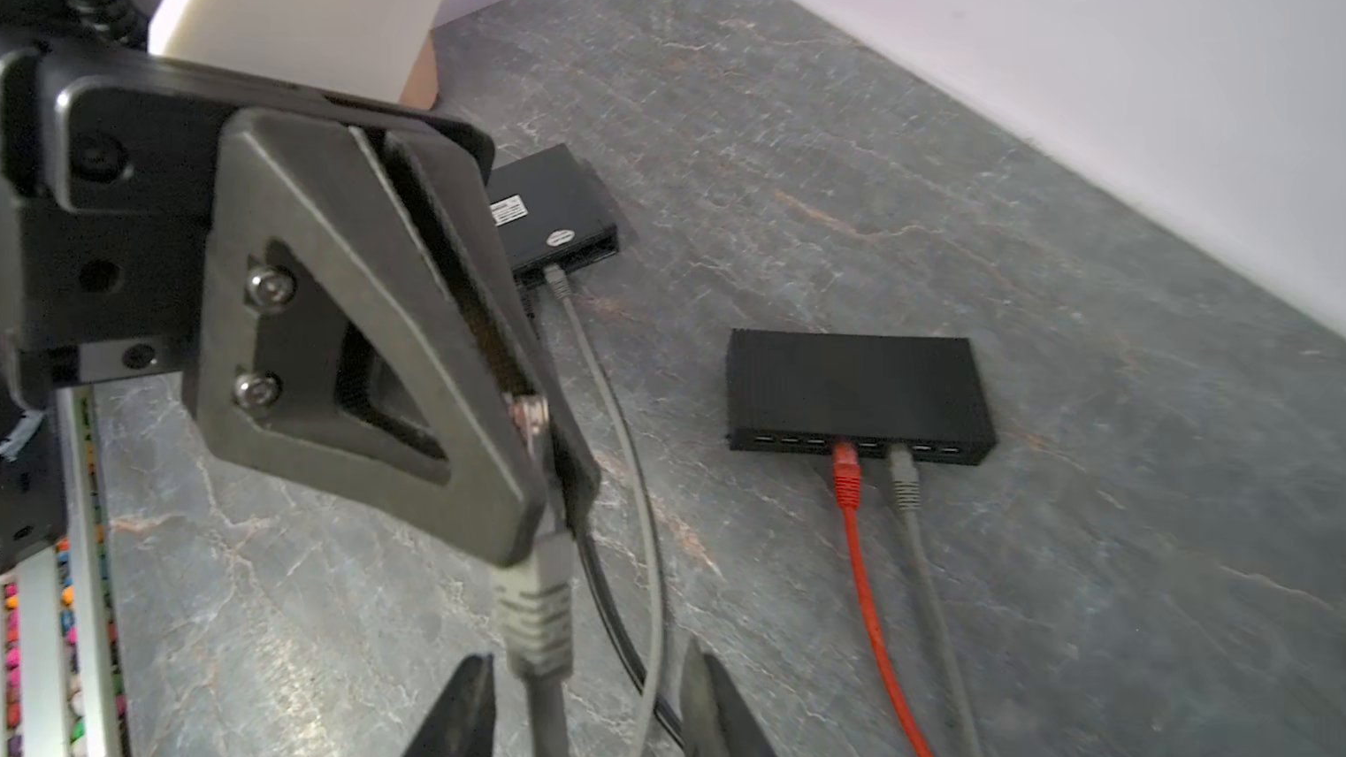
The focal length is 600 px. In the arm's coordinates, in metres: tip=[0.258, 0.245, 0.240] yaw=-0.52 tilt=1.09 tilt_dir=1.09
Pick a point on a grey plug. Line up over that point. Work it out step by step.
Grey plug: pixel (535, 602)
Where the gripper would land: (579, 690)
Gap right in the image ≈ -0.006 m
Gap up in the image ≈ 0.010 m
Image right, in the arm's axes = (cos(yaw), sin(yaw)) = (cos(-0.52), sin(-0.52)) = (0.868, -0.497)
Image up, in the arm's axes = (-sin(yaw), cos(yaw)) = (0.497, 0.868)
Move = gap right × image right + gap up × image up = -0.006 × (0.868, -0.497) + 0.010 × (0.497, 0.868) = (0.000, 0.012) m
New position = tip + move = (0.258, 0.245) + (0.000, 0.012) = (0.258, 0.257) m
Distance to move = √(0.000² + 0.012²) = 0.012 m
Already lined up (within 0.02 m)? 0.012 < 0.02, so yes
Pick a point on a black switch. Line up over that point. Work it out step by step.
Black switch: pixel (853, 390)
Where the gripper would land: (579, 690)
Gap right in the image ≈ 0.143 m
Gap up in the image ≈ 0.166 m
Image right, in the arm's axes = (cos(yaw), sin(yaw)) = (cos(-0.52), sin(-0.52)) = (0.868, -0.497)
Image up, in the arm's axes = (-sin(yaw), cos(yaw)) = (0.497, 0.868)
Move = gap right × image right + gap up × image up = 0.143 × (0.868, -0.497) + 0.166 × (0.497, 0.868) = (0.207, 0.073) m
New position = tip + move = (0.258, 0.245) + (0.207, 0.073) = (0.465, 0.318) m
Distance to move = √(0.207² + 0.073²) = 0.219 m
Already lined up (within 0.02 m)? 0.219 ≥ 0.02, so no
